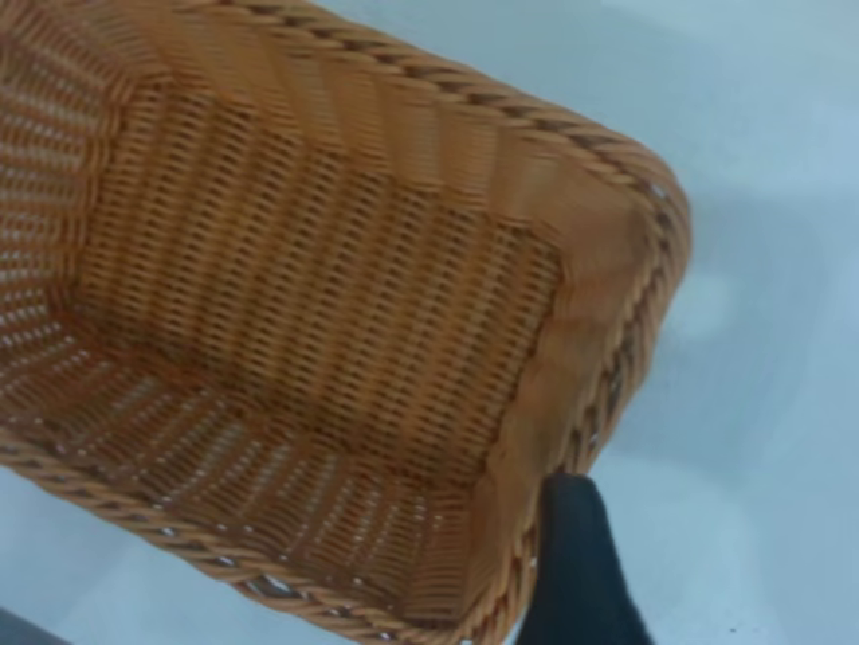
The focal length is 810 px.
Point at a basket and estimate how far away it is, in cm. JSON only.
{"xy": [336, 289], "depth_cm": 37.2}
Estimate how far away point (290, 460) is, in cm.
36.2
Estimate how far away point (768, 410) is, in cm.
34.4
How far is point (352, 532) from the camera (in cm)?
33.5
